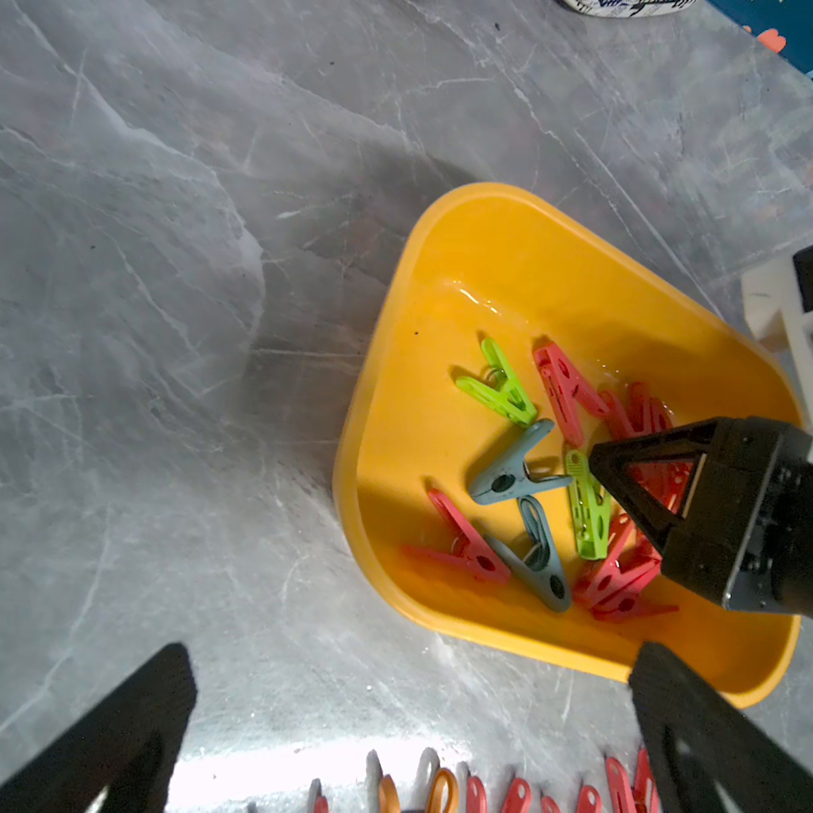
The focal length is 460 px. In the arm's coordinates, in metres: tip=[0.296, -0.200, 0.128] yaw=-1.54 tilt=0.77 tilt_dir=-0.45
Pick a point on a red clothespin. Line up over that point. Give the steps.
Red clothespin: pixel (567, 385)
Where the gripper would land: (312, 583)
Offset right in the picture ≈ 0.133 m
Offset up in the picture ≈ 0.093 m
Picture right, in the arm's axes = (cos(yaw), sin(yaw)) = (cos(-1.54), sin(-1.54)) = (0.031, -1.000)
Picture up, in the arm's axes = (-sin(yaw), cos(yaw)) = (1.000, 0.031)
Move = offset right × picture right + offset up × picture up = 0.133 × (0.031, -1.000) + 0.093 × (1.000, 0.031) = (0.097, -0.130) m
New position = tip + move = (0.296, -0.200) + (0.097, -0.130) = (0.393, -0.330) m
Length of the move = √(0.097² + (-0.130)²) = 0.162 m
Lined up already (within 0.02 m)? 0.162 ≥ 0.02, so no
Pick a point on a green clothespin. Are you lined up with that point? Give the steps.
Green clothespin: pixel (589, 501)
Where the gripper would land: (312, 583)
Offset right in the picture ≈ 0.145 m
Offset up in the picture ≈ 0.034 m
Picture right, in the arm's axes = (cos(yaw), sin(yaw)) = (cos(-1.54), sin(-1.54)) = (0.031, -1.000)
Picture up, in the arm's axes = (-sin(yaw), cos(yaw)) = (1.000, 0.031)
Move = offset right × picture right + offset up × picture up = 0.145 × (0.031, -1.000) + 0.034 × (1.000, 0.031) = (0.038, -0.144) m
New position = tip + move = (0.296, -0.200) + (0.038, -0.144) = (0.334, -0.344) m
Length of the move = √(0.038² + (-0.144)²) = 0.149 m
Lined up (within 0.02 m)? 0.149 ≥ 0.02, so no
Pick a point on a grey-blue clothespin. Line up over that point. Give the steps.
Grey-blue clothespin: pixel (504, 481)
Where the gripper would land: (312, 583)
Offset right in the picture ≈ 0.090 m
Offset up in the picture ≈ 0.042 m
Picture right, in the arm's axes = (cos(yaw), sin(yaw)) = (cos(-1.54), sin(-1.54)) = (0.031, -1.000)
Picture up, in the arm's axes = (-sin(yaw), cos(yaw)) = (1.000, 0.031)
Move = offset right × picture right + offset up × picture up = 0.090 × (0.031, -1.000) + 0.042 × (1.000, 0.031) = (0.045, -0.089) m
New position = tip + move = (0.296, -0.200) + (0.045, -0.089) = (0.341, -0.289) m
Length of the move = √(0.045² + (-0.089)²) = 0.100 m
Lined up already (within 0.02 m)? 0.100 ≥ 0.02, so no
